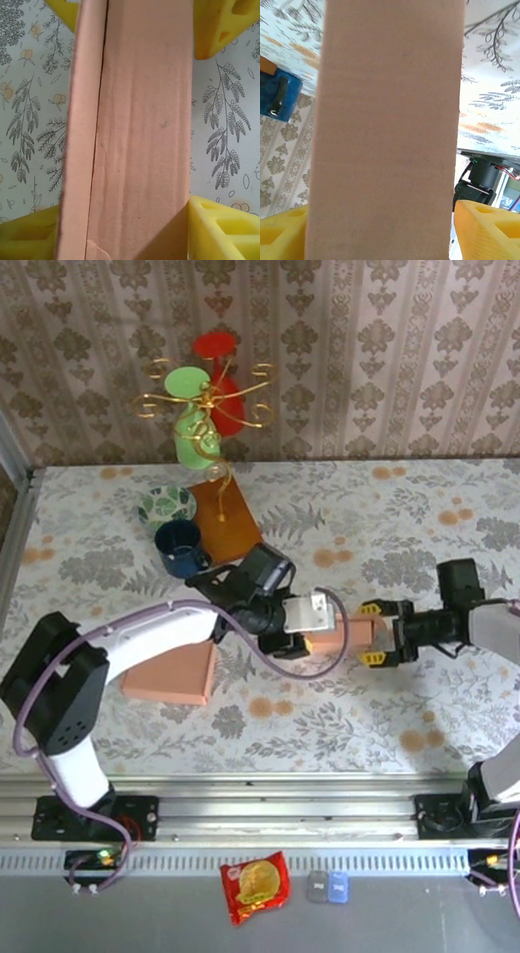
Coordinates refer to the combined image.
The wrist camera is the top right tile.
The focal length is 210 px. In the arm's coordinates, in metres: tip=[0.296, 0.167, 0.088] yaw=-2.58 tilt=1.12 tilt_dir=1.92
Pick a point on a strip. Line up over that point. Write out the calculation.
Strip: at (386, 124)
Where the gripper would land: (458, 46)
Offset right in the picture ≈ -0.015 m
Offset up in the picture ≈ 0.039 m (as if seen from straight overhead; perspective puts the point's pixel below the landing spot)
Picture right, in the arm's axes = (cos(yaw), sin(yaw)) = (cos(-2.58), sin(-2.58)) = (-0.846, -0.533)
Picture up, in the arm's axes = (-sin(yaw), cos(yaw)) = (0.533, -0.846)
Move = offset right · picture right + offset up · picture up = -0.015 · (-0.846, -0.533) + 0.039 · (0.533, -0.846) = (0.033, -0.025) m
Goal = tip + move = (0.296, 0.167) + (0.033, -0.025) = (0.329, 0.142) m
Length of the move = √(0.033² + (-0.025)²) = 0.041 m
Lined up before the move (within 0.02 m)? 0.041 ≥ 0.02, so no
